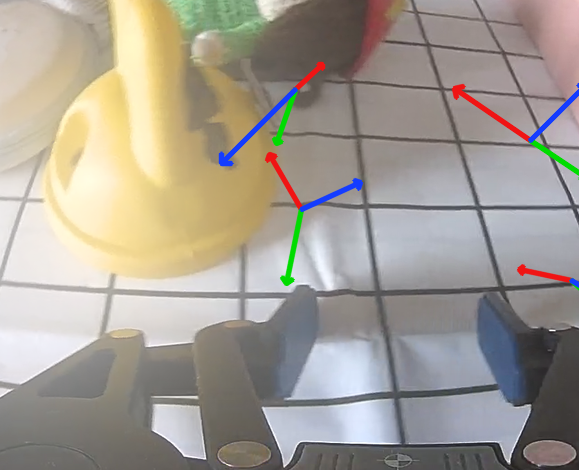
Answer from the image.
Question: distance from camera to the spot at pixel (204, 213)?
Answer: 0.165 metres

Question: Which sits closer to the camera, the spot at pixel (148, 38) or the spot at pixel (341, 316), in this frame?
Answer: the spot at pixel (148, 38)

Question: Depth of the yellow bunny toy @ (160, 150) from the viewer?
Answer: 0.144 metres

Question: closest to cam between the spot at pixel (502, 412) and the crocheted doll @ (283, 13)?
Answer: the spot at pixel (502, 412)

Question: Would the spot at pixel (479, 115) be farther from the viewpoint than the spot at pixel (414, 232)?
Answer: yes

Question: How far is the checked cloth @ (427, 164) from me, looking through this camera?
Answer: 0.215 metres

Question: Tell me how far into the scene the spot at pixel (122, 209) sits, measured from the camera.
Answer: 0.159 metres

